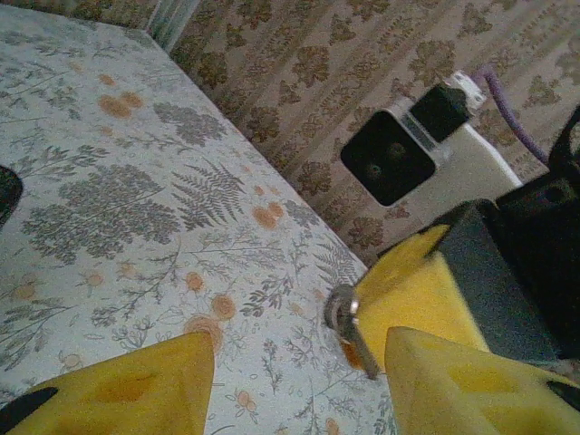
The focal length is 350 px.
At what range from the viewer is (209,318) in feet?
1.106

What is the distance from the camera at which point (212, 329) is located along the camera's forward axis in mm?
332

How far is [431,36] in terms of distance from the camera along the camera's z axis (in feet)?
1.714

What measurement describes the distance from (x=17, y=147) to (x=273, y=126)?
0.421 meters

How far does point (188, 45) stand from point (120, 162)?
0.393 meters

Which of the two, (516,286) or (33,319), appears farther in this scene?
(33,319)

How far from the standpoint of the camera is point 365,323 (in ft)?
0.358

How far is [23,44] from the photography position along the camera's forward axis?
401 mm

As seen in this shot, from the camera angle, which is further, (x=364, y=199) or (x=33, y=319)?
(x=364, y=199)

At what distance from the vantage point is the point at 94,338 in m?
0.259

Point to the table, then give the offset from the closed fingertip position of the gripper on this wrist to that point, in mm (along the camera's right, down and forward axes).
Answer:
(109,208), offset (-179, -43, 245)

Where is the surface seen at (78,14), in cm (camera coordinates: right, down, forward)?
(-32.3, -30.5, 52.5)

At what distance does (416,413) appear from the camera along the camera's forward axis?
0.073 metres

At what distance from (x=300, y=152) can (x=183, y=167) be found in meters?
0.262

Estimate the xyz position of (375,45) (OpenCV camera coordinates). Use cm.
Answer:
(13.0, -27.2, 55.4)

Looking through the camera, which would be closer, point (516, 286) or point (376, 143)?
point (516, 286)

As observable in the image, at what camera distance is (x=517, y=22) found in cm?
48.2

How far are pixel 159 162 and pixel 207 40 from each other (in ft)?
1.140
